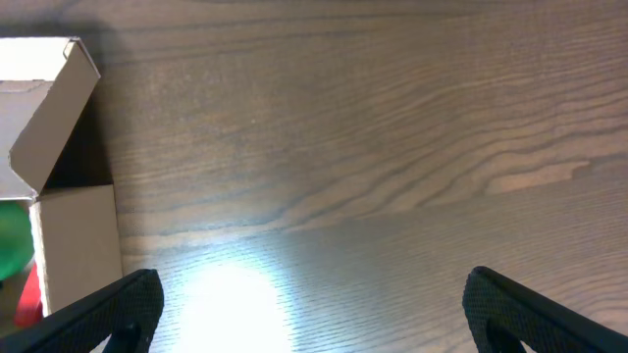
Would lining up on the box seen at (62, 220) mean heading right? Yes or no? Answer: No.
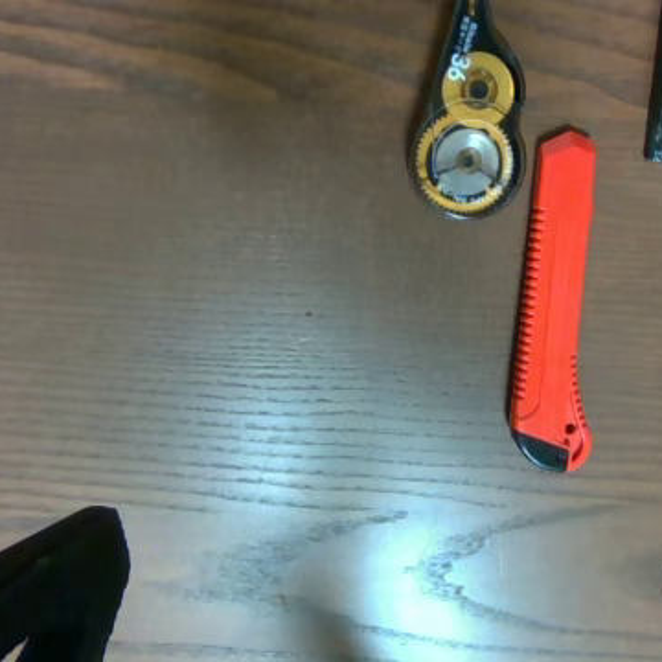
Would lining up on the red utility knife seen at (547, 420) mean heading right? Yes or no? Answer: Yes.
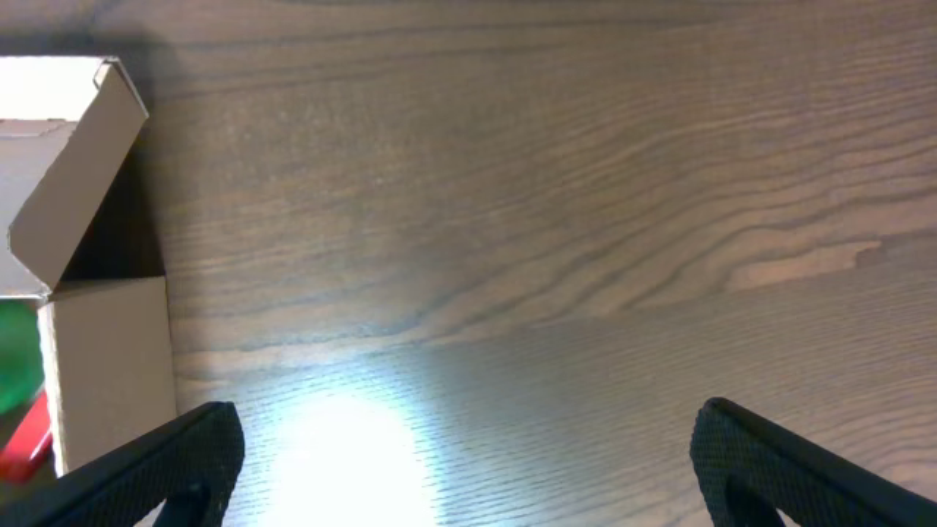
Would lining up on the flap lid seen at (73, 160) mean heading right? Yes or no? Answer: No.
